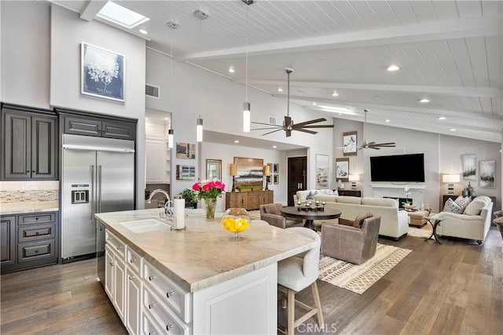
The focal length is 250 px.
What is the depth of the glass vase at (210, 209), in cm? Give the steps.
Edges: (210, 198), (210, 219)
True size ≈ 23.2 cm
Size in the image = 219 − 198 = 21 px
Depth = focal length × true size / size in the image = 250 × 23.2 / 21 = 276.2 cm
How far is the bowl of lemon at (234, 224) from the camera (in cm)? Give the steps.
Edges: (236, 207), (236, 237)
True size ≈ 22.8 cm
Size in the image = 237 − 207 = 30 px
Depth = focal length × true size / size in the image = 250 × 22.8 / 30 = 190.0 cm
